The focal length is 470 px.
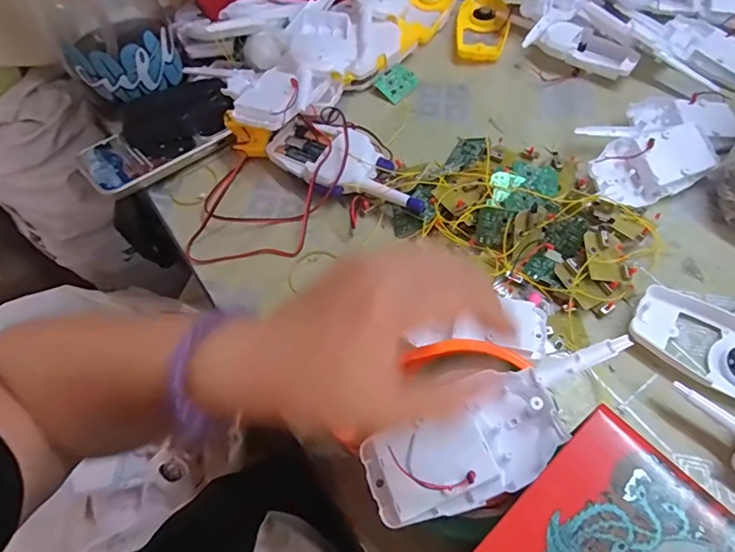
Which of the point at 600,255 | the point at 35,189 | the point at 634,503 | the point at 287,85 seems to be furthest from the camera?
the point at 35,189

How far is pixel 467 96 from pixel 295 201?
0.711 ft

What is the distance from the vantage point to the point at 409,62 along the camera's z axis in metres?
0.526

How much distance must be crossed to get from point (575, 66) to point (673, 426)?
0.366 metres

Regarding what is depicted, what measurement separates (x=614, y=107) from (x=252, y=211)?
0.375 m

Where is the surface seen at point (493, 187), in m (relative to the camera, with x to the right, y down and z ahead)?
(0.109, -0.076, 0.391)

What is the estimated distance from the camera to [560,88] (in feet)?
1.556

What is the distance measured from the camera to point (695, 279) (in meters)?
0.359

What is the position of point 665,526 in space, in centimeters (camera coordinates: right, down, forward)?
(13.8, 11.6, 20.3)

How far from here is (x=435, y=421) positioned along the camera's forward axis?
25.9cm

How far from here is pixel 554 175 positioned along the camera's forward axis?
16.34 inches

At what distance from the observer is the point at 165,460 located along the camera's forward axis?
0.605m

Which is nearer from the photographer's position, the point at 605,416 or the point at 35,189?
the point at 605,416

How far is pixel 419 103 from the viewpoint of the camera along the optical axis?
0.495m

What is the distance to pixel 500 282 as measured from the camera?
0.376 meters

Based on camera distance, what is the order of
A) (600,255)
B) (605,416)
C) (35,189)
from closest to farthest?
1. (605,416)
2. (600,255)
3. (35,189)

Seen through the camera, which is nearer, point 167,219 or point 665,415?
point 665,415

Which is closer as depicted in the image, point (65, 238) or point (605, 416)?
point (605, 416)

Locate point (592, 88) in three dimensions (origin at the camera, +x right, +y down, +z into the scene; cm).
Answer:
(23.6, -19.7, 46.8)

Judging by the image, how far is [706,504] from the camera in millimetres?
206

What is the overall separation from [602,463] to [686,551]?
0.158ft

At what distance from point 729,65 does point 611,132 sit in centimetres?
17.3

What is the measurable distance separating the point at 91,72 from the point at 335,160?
260mm
